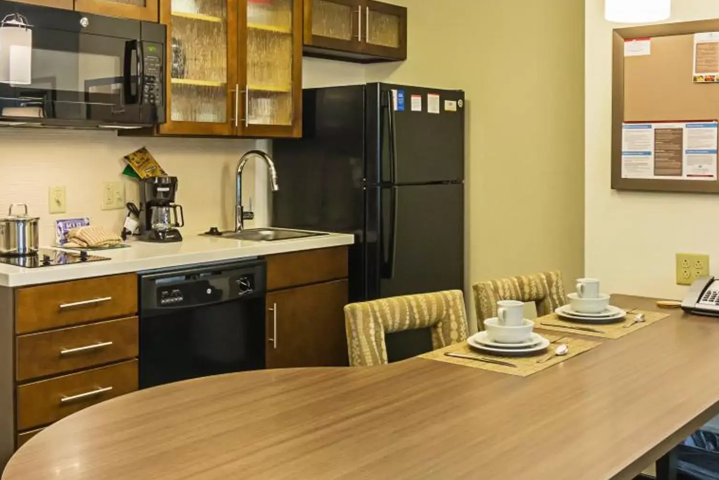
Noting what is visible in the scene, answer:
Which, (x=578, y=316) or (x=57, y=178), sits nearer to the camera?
(x=578, y=316)

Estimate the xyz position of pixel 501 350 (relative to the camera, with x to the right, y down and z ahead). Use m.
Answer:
(0.35, 0.28, 2.21)

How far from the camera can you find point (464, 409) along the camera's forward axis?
1.76m

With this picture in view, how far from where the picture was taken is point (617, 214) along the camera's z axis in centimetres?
342

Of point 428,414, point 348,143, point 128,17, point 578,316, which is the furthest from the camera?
point 348,143

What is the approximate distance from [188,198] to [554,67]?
1.82 metres

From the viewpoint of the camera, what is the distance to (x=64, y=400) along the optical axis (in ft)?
9.70

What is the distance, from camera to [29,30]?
3050 millimetres

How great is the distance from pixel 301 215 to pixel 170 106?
0.93m

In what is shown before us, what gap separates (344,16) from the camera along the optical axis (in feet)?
14.7

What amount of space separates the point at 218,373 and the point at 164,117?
1044mm

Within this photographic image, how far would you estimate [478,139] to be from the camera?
4.55 meters

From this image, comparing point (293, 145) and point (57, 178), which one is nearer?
point (57, 178)

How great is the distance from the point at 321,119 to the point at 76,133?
116 centimetres

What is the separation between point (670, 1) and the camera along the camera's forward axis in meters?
2.82

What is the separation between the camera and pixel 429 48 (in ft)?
15.5

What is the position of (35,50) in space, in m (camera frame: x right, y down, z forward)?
(-1.13, -0.66, 3.07)

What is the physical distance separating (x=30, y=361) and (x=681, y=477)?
7.34 feet

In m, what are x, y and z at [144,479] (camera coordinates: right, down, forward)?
(-0.32, 0.36, 1.32)

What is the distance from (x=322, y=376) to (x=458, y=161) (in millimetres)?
2690

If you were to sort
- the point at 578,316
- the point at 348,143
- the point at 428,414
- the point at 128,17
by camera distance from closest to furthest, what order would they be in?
the point at 428,414
the point at 578,316
the point at 128,17
the point at 348,143

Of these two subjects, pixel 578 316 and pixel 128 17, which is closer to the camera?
pixel 578 316

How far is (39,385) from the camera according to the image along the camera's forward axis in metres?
2.89
